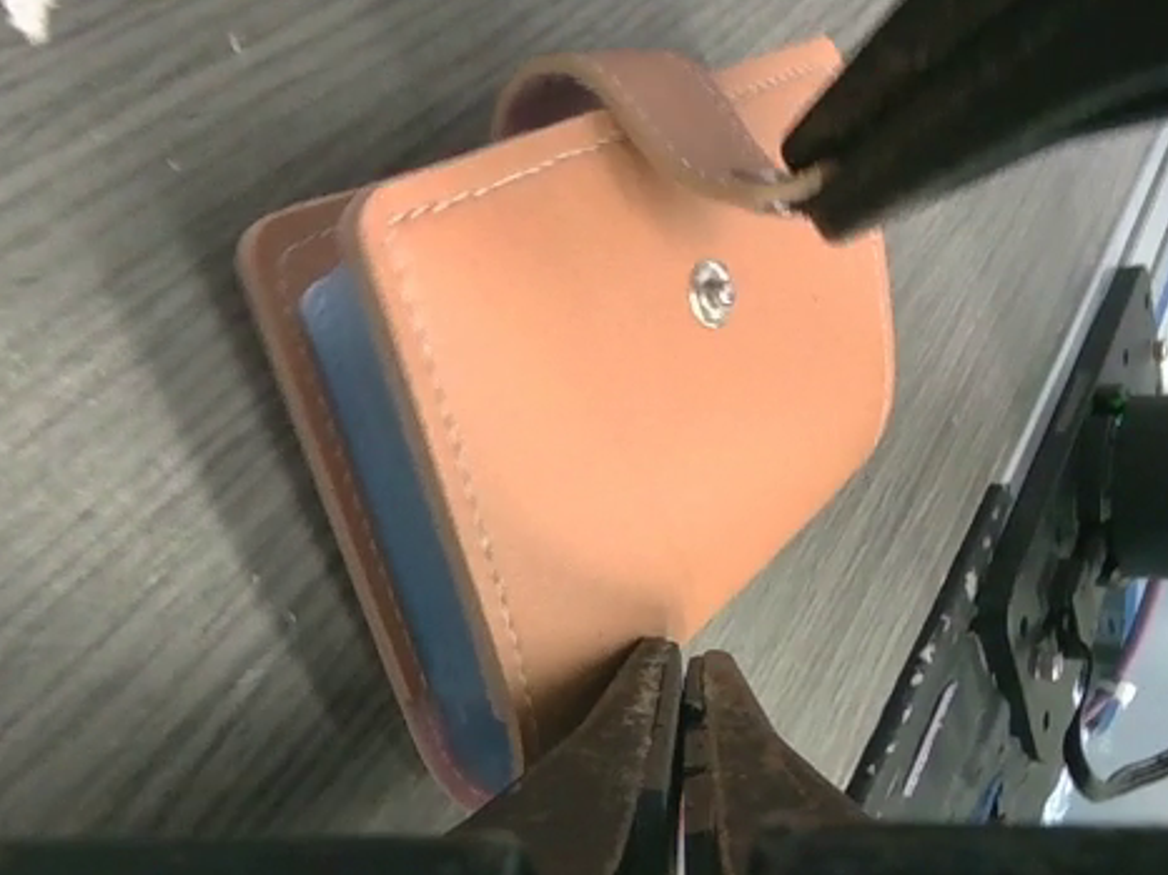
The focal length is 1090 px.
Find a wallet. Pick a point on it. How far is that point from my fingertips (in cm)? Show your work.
Where the fingertips would meet: at (676, 666), depth: about 14.9 cm
Wallet: at (580, 342), depth: about 12.3 cm
Forward = object depth - fingertip depth = 12.3 - 14.9 = -2.6 cm
Right of the fingertips: about -1.0 cm
Down from the fingertips: about -4.0 cm
Straight-line distance = sqrt(forward^2 + right^2 + down^2) = sqrt((-2.6)^2 + (-1.0)^2 + (-4.0)^2) = 4.9 cm
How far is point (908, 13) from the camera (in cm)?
10.1
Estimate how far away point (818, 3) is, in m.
0.215
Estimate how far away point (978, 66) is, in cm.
9.9
